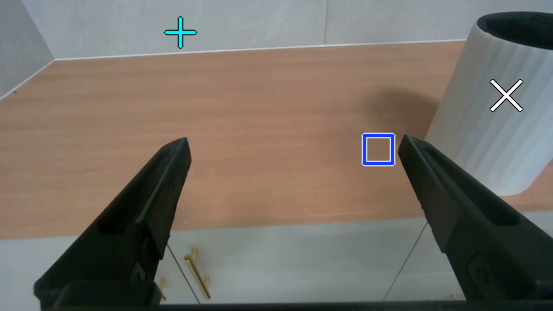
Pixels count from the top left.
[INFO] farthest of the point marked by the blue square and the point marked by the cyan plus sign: the point marked by the cyan plus sign
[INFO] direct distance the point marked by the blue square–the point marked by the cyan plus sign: 0.60 metres
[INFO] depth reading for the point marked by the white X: 0.31 metres
